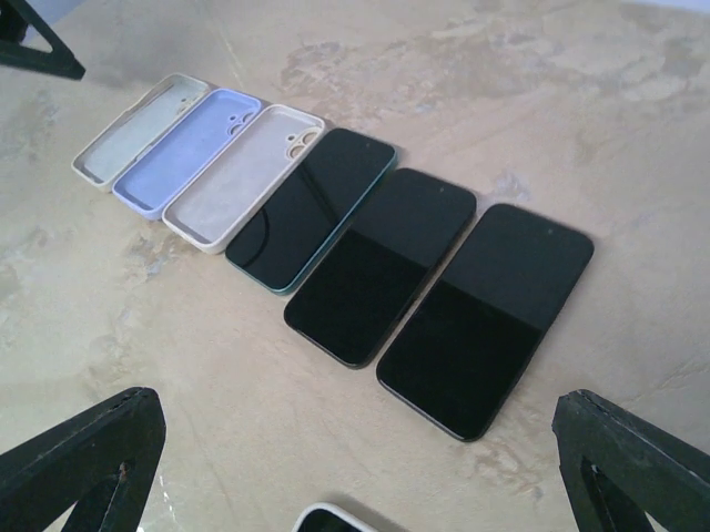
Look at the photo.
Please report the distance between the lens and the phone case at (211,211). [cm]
36.1 cm.
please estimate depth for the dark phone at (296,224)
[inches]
12.9 in.
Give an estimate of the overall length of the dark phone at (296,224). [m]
0.145 m.
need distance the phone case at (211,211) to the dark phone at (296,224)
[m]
0.085 m.
